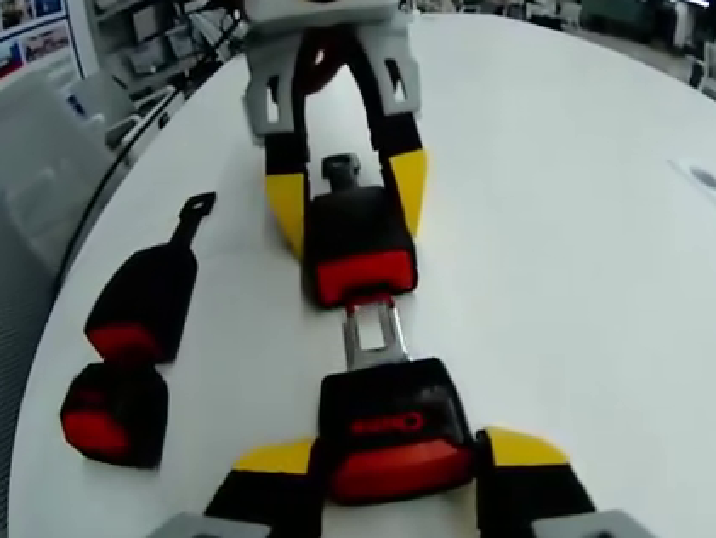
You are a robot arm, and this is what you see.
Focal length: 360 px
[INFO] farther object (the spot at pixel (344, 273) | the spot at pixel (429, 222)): spot at pixel (429, 222)
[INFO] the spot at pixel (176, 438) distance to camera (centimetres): 13.2
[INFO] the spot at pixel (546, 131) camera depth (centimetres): 29.9
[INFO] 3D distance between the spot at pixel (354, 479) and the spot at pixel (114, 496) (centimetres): 11.8
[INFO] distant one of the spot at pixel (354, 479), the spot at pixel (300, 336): spot at pixel (300, 336)
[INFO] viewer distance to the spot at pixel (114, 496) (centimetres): 11.1
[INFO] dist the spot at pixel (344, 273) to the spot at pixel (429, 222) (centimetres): 7.8
